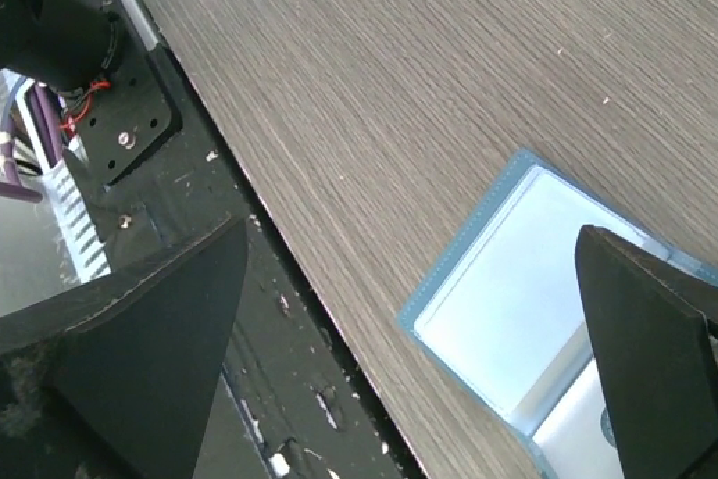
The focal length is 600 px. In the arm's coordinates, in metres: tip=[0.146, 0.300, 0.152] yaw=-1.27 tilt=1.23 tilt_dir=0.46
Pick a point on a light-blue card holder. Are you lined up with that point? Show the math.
Light-blue card holder: pixel (493, 318)
Where the gripper would land, going straight down: (526, 291)
Error right in the picture ≈ -0.015 m
Error up in the picture ≈ -0.011 m
Picture right, in the arm's axes = (cos(yaw), sin(yaw)) = (cos(-1.27), sin(-1.27)) = (0.296, -0.955)
Picture up, in the arm's axes = (-sin(yaw), cos(yaw)) = (0.955, 0.296)
Move = error right * picture right + error up * picture up = -0.015 * (0.296, -0.955) + (-0.011) * (0.955, 0.296) = (-0.015, 0.011) m
New position = tip + move = (0.146, 0.300) + (-0.015, 0.011) = (0.131, 0.311) m
Length of the move = sqrt((-0.015)^2 + 0.011^2) = 0.019 m
Lined up (within 0.02 m)? 0.019 < 0.02, so yes
